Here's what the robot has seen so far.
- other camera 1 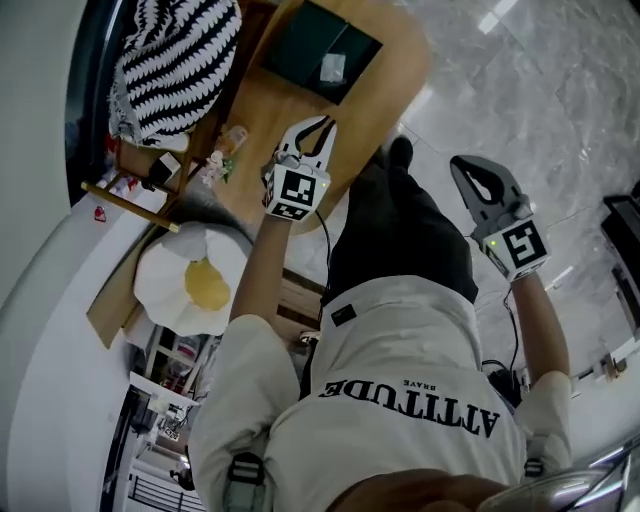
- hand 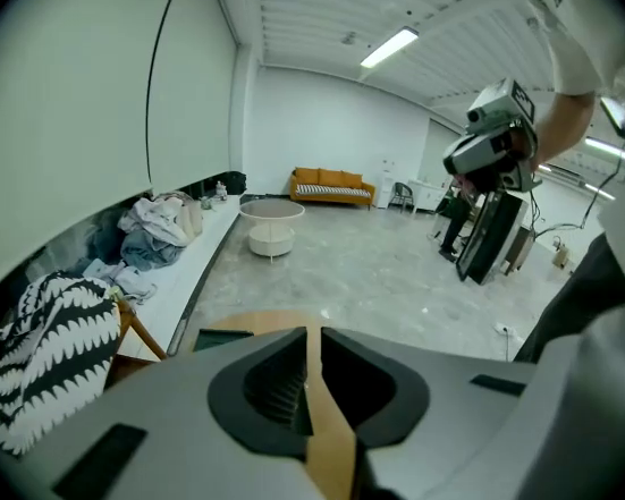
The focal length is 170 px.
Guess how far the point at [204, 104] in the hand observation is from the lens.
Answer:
119 centimetres
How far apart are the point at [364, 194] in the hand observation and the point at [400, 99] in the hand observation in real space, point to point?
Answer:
273 centimetres
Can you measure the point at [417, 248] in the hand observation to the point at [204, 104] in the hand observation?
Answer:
306 centimetres
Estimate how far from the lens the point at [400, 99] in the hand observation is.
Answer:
304 centimetres
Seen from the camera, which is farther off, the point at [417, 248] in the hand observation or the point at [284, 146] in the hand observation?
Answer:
the point at [284, 146] in the hand observation
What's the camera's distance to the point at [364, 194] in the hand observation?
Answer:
346 centimetres
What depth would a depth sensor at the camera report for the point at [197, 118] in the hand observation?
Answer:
114 centimetres
